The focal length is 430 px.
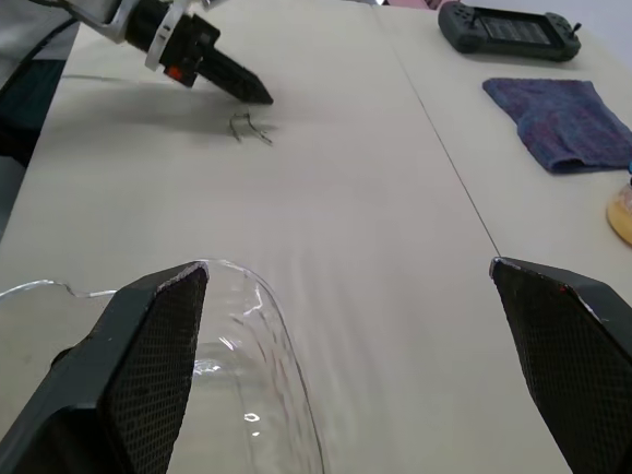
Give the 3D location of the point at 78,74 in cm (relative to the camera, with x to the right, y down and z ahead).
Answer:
(-24.6, -16.7, 43.7)

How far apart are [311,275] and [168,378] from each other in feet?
0.820

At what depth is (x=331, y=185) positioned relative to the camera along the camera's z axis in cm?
39.0

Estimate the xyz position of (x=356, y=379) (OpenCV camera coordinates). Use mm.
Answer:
(26, 92, 275)

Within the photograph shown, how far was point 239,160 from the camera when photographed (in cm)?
39.4

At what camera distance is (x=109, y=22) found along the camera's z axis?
1.205ft

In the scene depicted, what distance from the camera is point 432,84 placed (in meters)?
0.535

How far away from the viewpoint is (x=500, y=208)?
405mm

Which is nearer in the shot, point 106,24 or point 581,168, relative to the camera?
point 106,24

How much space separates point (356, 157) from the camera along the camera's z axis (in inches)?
16.52

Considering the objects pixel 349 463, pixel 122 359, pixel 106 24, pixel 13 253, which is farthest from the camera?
pixel 106 24

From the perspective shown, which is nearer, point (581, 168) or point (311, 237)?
point (311, 237)

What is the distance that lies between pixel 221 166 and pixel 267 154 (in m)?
0.047

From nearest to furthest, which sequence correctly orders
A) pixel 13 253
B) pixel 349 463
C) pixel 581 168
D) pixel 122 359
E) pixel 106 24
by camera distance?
1. pixel 122 359
2. pixel 349 463
3. pixel 13 253
4. pixel 106 24
5. pixel 581 168

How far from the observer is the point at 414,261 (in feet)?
1.135

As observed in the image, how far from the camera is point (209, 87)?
0.456m

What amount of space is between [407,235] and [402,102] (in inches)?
8.16

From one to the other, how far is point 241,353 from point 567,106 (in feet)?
1.664

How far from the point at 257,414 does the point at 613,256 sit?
1.135ft

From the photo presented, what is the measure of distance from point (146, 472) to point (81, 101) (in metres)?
0.437

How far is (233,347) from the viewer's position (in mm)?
278

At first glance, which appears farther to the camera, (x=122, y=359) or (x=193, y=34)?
(x=193, y=34)

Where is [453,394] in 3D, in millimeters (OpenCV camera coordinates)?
(89, 103, 276)
